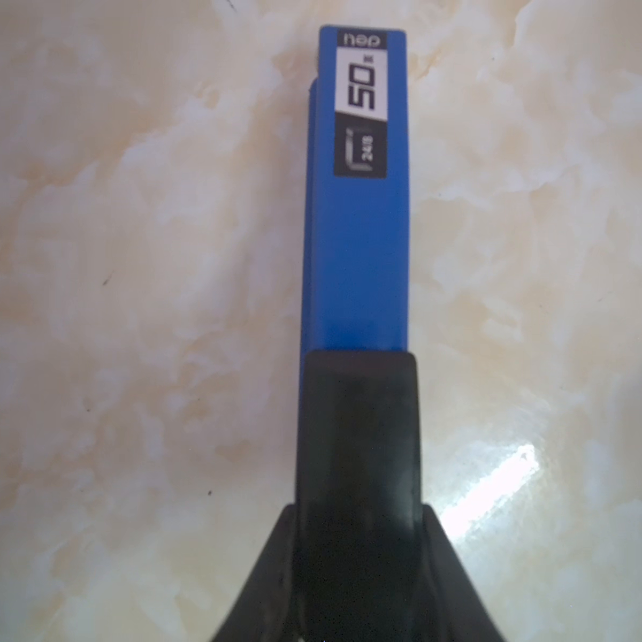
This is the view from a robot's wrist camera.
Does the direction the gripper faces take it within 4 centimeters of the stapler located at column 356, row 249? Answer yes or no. No.
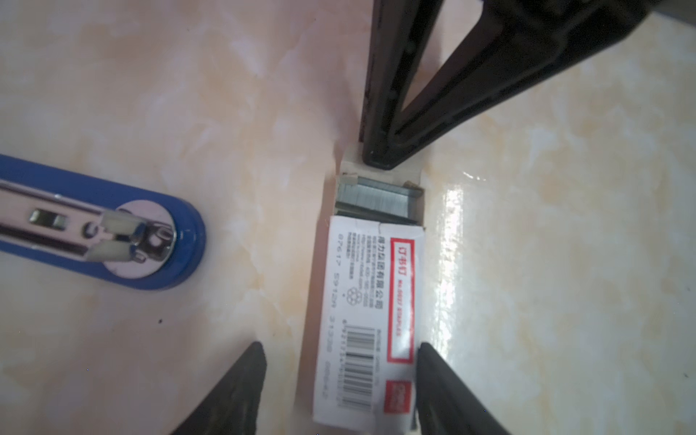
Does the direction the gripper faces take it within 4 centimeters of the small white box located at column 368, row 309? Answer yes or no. Yes.
